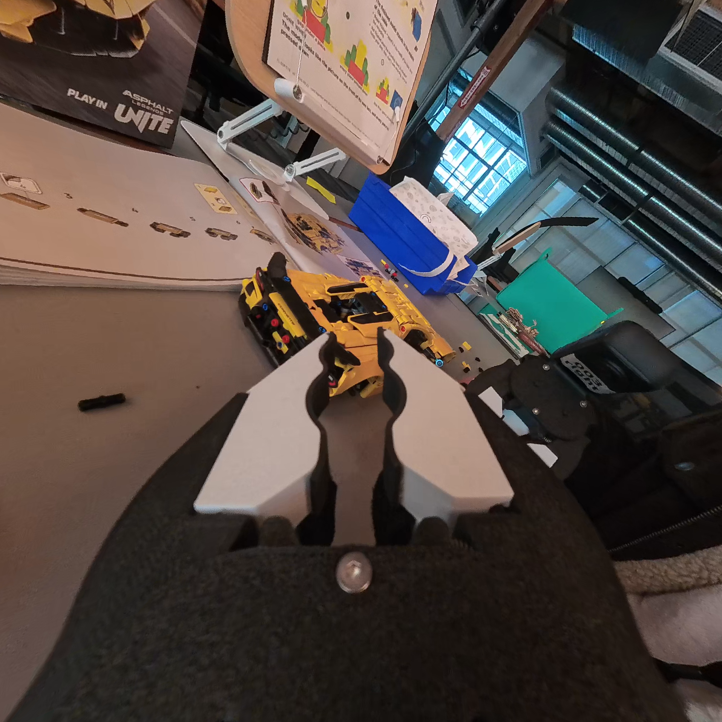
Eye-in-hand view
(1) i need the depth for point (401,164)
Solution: Approx. 138.9 centimeters.
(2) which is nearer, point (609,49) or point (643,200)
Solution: Point (609,49).
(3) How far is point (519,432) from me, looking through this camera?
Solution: Approx. 25.9 centimeters.
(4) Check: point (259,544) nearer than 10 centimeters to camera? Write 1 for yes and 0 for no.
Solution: 1
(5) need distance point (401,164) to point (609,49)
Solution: Approx. 304.5 centimeters.
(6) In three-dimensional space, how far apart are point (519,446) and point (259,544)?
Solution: Approx. 6.5 centimeters.
